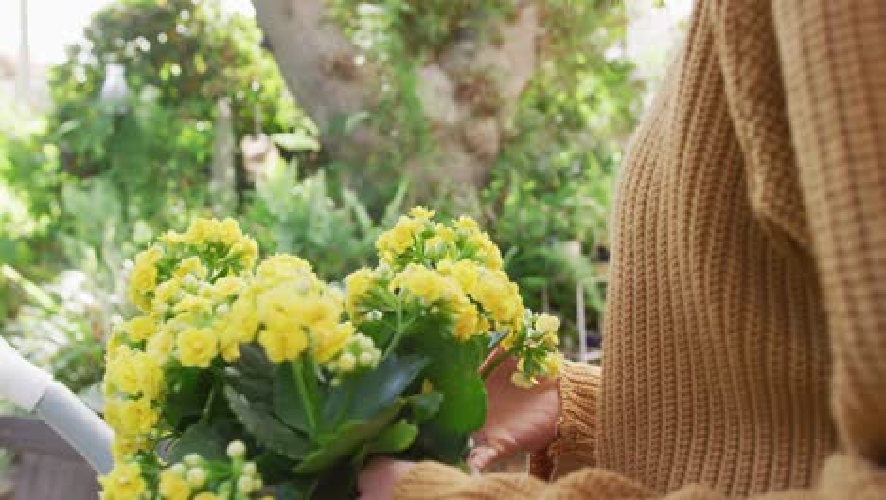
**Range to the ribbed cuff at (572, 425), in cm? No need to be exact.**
Roughly 110 centimetres from the viewpoint.

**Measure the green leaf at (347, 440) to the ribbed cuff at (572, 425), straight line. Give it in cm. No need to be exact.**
Roughly 25 centimetres.

